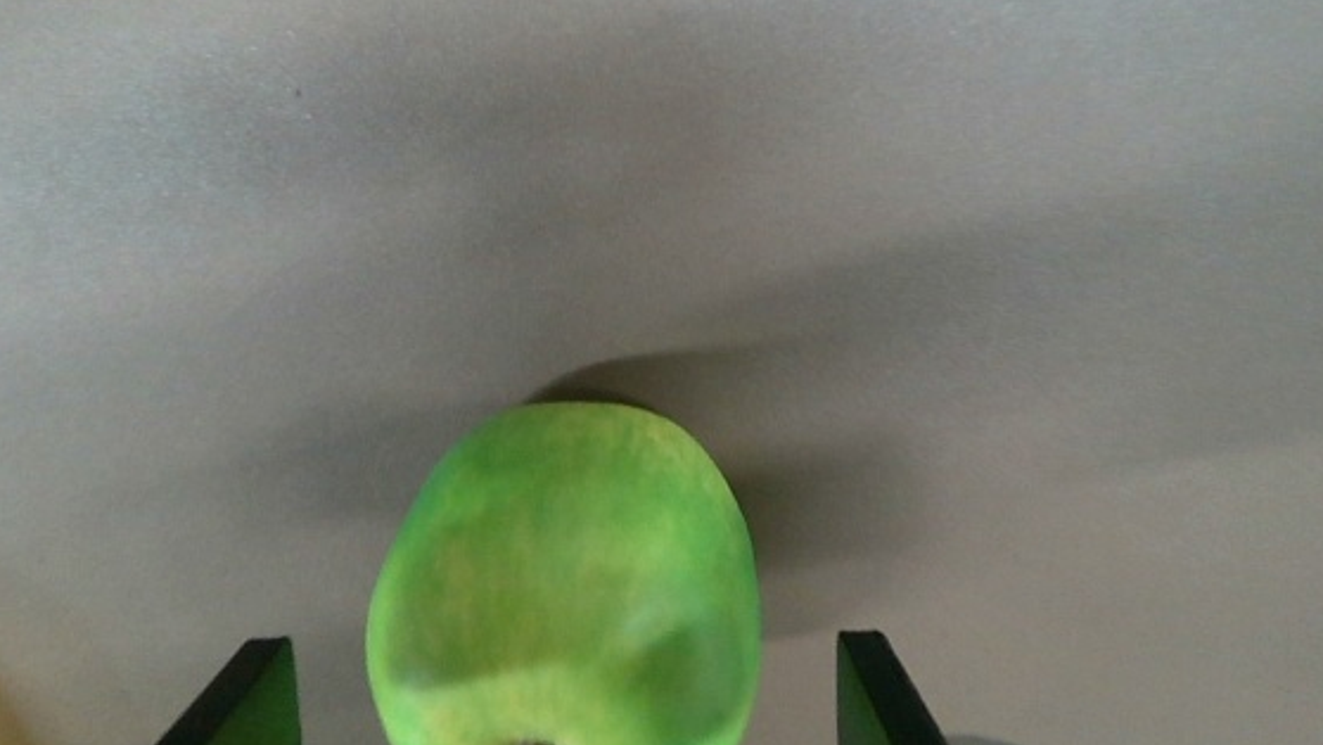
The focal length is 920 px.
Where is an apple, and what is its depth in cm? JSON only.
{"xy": [563, 627], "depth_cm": 15.3}
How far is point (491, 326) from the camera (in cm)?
20.8
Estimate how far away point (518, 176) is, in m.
0.195
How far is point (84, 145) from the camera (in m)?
0.205
